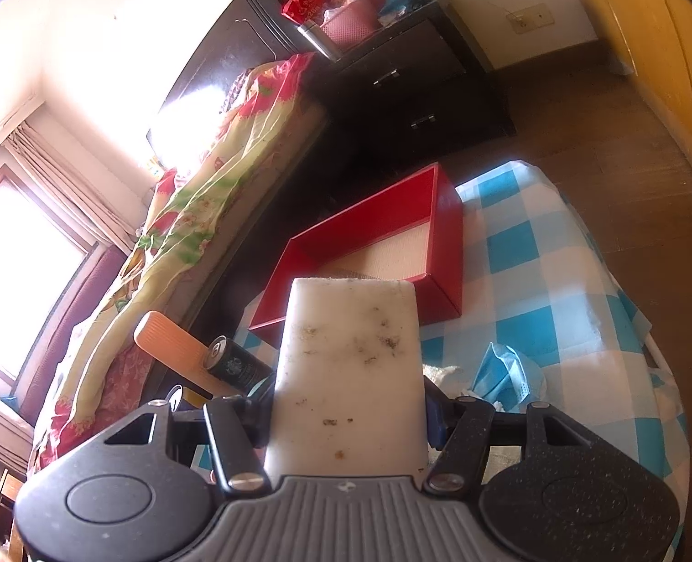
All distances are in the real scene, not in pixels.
line length point (415, 81) to point (385, 108)	15.3 cm
point (122, 193) distance to camera	258.4 cm
white sponge in view	yes
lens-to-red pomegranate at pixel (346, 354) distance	no red pomegranate in this image
red box pixel	(443, 241)
